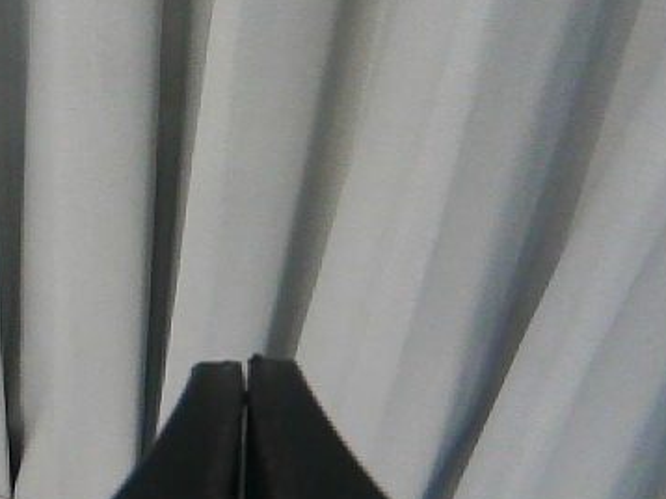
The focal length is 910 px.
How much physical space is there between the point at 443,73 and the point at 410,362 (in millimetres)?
184

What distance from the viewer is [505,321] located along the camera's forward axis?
58.8 centimetres

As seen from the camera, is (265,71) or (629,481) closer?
(265,71)

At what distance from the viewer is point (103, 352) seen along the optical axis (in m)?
0.638

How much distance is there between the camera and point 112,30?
0.513m

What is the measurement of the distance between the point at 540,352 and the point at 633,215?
101 millimetres

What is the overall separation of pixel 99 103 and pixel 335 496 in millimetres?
485

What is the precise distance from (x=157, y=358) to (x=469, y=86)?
1.054 feet

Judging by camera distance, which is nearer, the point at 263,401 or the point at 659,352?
the point at 263,401

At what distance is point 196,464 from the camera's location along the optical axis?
8.7 cm

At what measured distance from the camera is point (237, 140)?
1.719ft

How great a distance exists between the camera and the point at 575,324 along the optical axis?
51.3 centimetres

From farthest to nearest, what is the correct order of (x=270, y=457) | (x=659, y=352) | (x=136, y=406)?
(x=136, y=406) > (x=659, y=352) > (x=270, y=457)

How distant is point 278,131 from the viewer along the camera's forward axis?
532mm

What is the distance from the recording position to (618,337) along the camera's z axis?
1.745 feet

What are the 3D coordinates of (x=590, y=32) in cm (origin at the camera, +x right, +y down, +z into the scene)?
(13.6, -11.6, 50.2)

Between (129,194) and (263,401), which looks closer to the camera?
(263,401)

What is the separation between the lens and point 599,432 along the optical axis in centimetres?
57.3

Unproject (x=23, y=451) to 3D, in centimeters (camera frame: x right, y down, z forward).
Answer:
(-26.1, 17.0, 76.2)

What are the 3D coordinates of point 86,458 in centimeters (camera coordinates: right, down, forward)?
(-19.1, 16.3, 70.6)

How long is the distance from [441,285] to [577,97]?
0.421ft

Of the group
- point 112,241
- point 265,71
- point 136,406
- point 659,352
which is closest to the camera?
point 265,71

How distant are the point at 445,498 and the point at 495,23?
1.131 ft
